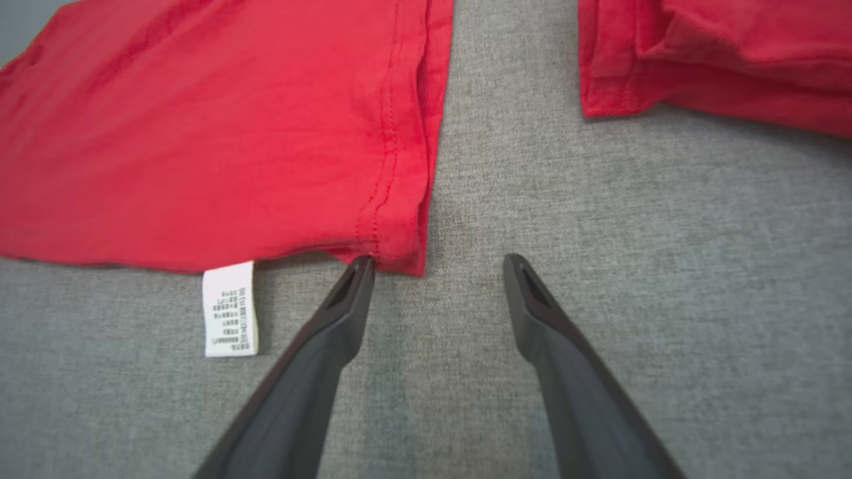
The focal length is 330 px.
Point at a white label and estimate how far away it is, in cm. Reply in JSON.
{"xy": [226, 285], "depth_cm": 11.2}
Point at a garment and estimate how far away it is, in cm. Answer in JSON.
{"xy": [220, 125], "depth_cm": 14.8}
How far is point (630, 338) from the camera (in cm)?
8.8
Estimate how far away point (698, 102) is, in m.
0.10
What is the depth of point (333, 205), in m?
0.12
